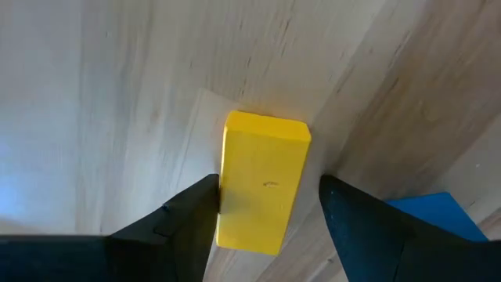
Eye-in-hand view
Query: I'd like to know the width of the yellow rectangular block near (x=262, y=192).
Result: 2.8 cm
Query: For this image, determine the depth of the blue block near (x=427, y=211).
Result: 9.3 cm
